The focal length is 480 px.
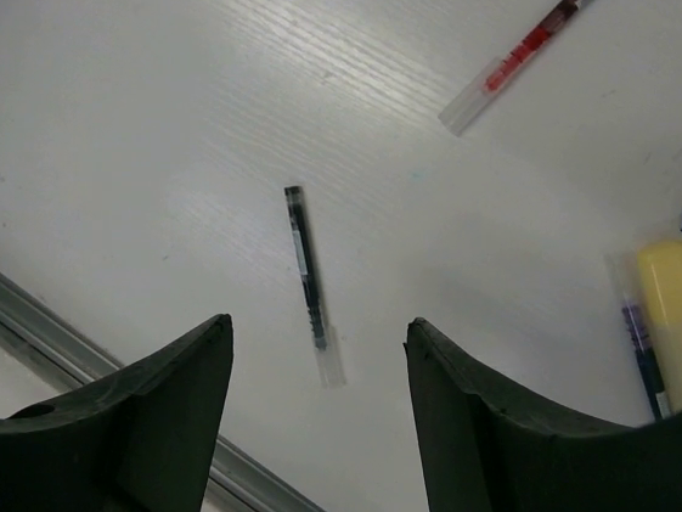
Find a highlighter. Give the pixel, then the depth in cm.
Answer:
(678, 324), 24.8 cm

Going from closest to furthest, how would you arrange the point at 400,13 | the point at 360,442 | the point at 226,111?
the point at 400,13, the point at 226,111, the point at 360,442

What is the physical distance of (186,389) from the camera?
10.4 centimetres

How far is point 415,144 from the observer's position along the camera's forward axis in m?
0.282

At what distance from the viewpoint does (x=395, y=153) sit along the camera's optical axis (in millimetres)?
286

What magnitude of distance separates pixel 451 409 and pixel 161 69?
312 millimetres

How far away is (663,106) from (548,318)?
0.412 feet

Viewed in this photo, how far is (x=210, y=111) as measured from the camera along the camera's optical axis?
0.316m

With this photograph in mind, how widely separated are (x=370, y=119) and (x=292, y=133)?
5.1 centimetres

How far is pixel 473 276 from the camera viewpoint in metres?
0.289

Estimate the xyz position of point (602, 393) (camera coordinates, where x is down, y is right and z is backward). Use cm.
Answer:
(8.2, 15.6, -28.2)

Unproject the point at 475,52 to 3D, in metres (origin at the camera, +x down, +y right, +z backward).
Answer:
(-0.110, 0.073, -0.261)

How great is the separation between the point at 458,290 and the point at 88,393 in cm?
24.0

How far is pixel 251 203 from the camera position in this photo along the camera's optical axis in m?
0.323

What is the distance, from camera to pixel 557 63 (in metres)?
0.250

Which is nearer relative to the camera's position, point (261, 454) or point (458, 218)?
point (458, 218)

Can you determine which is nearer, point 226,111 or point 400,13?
point 400,13

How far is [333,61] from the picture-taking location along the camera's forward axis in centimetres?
28.5
